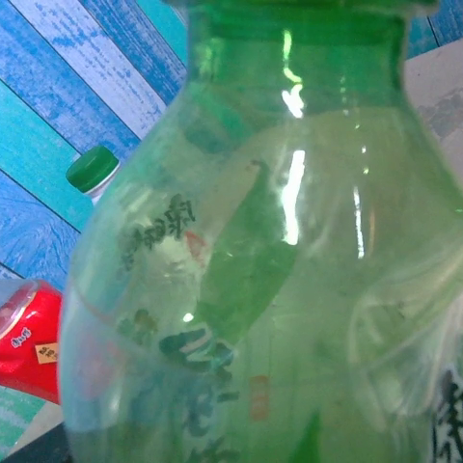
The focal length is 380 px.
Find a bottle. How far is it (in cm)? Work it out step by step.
Position in the image: (17, 311)
Endpoints: (15, 389), (19, 279)
Apparent size = √((19 - 15)² + (389 - 279)²) = 110 px
Physical size ≈ 6.8 cm
Distance from the camera = focal length · physical size / apparent size = 380 · 6.8 / 110 = 23.5 cm
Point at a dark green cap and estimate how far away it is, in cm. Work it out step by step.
Position in the image: (95, 166)
Endpoints: (74, 186), (109, 151)
Apparent size = √((109 - 74)² + (186 - 151)²) = 49 px
Physical size ≈ 3.9 cm
Distance from the camera = focal length · physical size / apparent size = 380 · 3.9 / 49 = 30.2 cm
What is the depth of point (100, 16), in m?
0.618
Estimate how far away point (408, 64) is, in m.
0.583
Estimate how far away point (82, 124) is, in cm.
58.0
